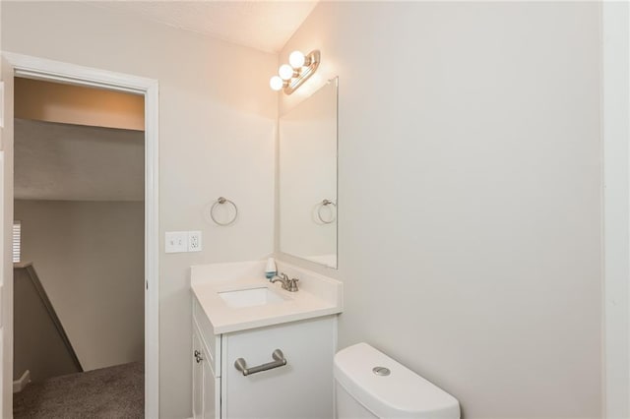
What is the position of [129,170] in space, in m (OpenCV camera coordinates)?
(-1.69, -0.35, 2.79)

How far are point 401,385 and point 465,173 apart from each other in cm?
66

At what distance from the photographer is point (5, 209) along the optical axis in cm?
141

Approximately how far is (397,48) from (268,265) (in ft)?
4.58

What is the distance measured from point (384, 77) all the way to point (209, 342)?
132 centimetres

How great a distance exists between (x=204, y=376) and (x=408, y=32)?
5.49 feet

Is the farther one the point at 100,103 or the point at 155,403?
the point at 100,103

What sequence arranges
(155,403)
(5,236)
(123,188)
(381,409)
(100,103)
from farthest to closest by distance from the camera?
(123,188)
(100,103)
(155,403)
(5,236)
(381,409)

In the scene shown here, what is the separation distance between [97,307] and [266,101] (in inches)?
115

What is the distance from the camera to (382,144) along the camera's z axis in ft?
3.91

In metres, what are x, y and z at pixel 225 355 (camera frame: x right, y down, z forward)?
(-0.35, 0.57, 1.19)

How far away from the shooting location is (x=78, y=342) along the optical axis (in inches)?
125

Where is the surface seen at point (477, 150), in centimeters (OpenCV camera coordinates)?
(45, -16, 84)

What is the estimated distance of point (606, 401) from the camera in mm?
596

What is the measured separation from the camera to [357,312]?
4.31ft

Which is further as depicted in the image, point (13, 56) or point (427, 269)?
point (13, 56)

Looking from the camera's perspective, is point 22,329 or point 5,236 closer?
point 5,236

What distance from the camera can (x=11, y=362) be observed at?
1.48m

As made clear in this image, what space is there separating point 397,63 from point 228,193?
4.11ft

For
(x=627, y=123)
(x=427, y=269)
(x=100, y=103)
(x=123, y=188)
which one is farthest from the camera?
(x=123, y=188)

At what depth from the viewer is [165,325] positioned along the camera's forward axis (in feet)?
5.82

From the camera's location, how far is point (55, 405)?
198 cm

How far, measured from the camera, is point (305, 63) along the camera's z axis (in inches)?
66.3
